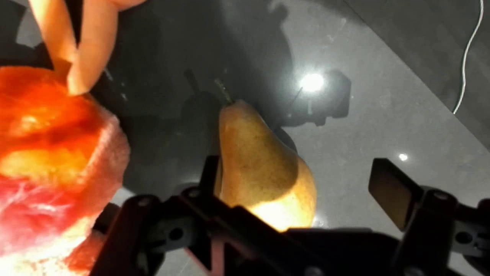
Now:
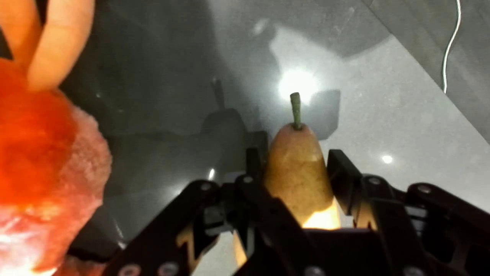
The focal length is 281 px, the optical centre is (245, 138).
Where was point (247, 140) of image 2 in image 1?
hidden
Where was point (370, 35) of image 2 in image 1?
[362, 43]
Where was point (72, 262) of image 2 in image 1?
[97, 235]
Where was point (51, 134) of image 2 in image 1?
[84, 130]
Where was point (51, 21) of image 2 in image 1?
[84, 39]
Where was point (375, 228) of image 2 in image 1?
on the gripper
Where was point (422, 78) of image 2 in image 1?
[413, 82]
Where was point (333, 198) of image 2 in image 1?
moved
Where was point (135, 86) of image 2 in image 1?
[150, 89]
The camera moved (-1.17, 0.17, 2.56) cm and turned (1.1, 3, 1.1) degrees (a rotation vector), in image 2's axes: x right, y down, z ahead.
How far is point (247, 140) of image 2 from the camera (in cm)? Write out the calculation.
In image 1: hidden, so can't triangulate
Depth ≈ 19.1 cm
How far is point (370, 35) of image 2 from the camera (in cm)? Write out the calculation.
In image 1: (362, 43)
Lens distortion: small
Without the rotation = (362, 43) rotated by (-1.1, -3, -1.1) degrees = (343, 49)
Disparity in x = 343 − 370 = -27 px
Pixels from centre = 343 − 245 = 98 px
Depth = (focal length × move right − pixels from centre × move ahead) ÷ disparity = (281 × (-1.17) − 98 × 2.56) ÷ (-27) = (-328.77 − 250.88) ÷ (-27) = -579.65 ÷ (-27) = 21.5 cm
